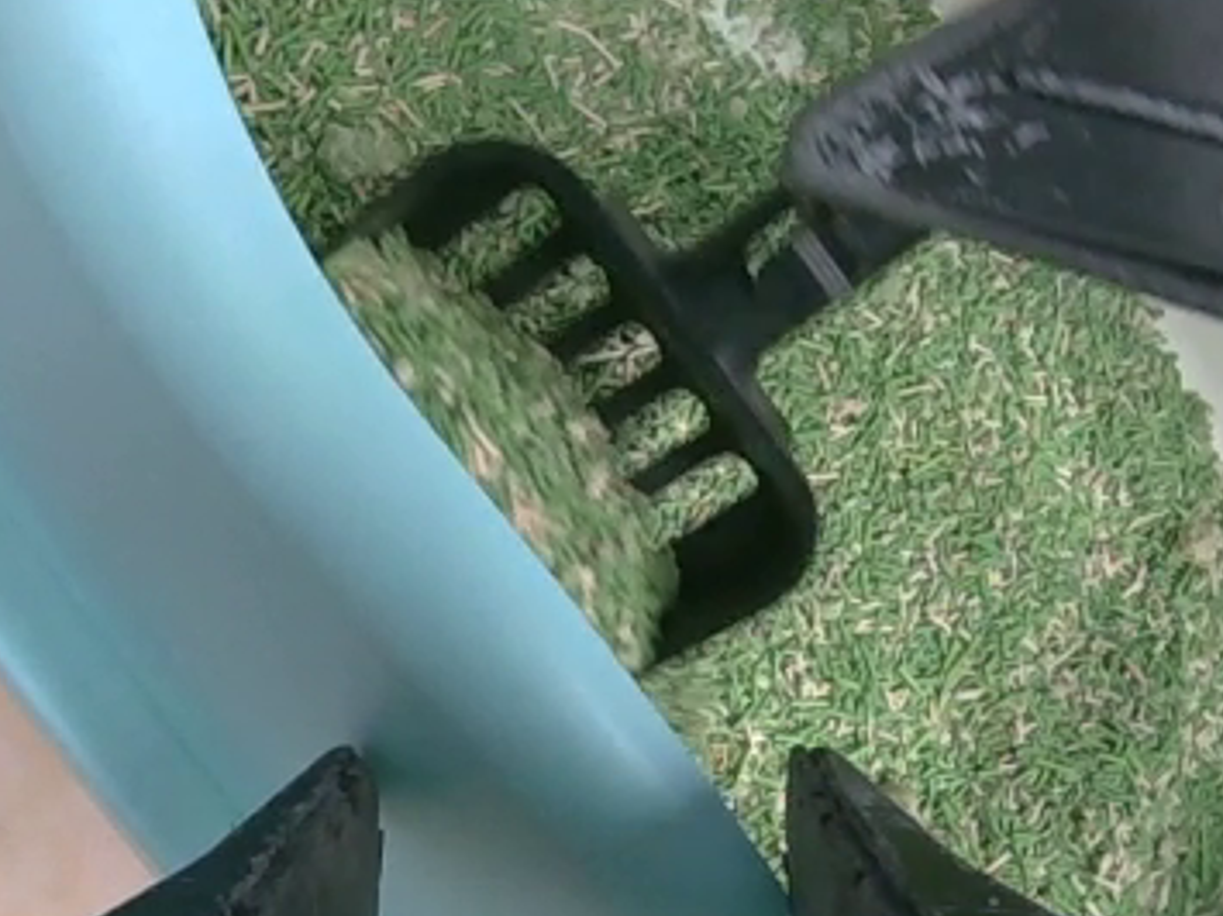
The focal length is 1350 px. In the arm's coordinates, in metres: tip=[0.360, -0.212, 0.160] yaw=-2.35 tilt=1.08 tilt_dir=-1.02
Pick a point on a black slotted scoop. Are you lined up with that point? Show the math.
Black slotted scoop: at (714, 301)
Going straight down, the gripper lands at: (584, 784)
Offset right in the picture ≈ 0.045 m
Offset up in the picture ≈ 0.082 m
Picture right, in the arm's axes = (cos(yaw), sin(yaw)) = (cos(-2.35), sin(-2.35)) = (-0.703, -0.711)
Picture up, in the arm's axes = (-sin(yaw), cos(yaw)) = (0.711, -0.703)
Move = offset right × picture right + offset up × picture up = 0.045 × (-0.703, -0.711) + 0.082 × (0.711, -0.703) = (0.027, -0.090) m
Goal = tip + move = (0.360, -0.212) + (0.027, -0.090) = (0.387, -0.302) m
Length of the move = √(0.027² + (-0.090)²) = 0.094 m
Lined up (within 0.02 m)? 0.094 ≥ 0.02, so no
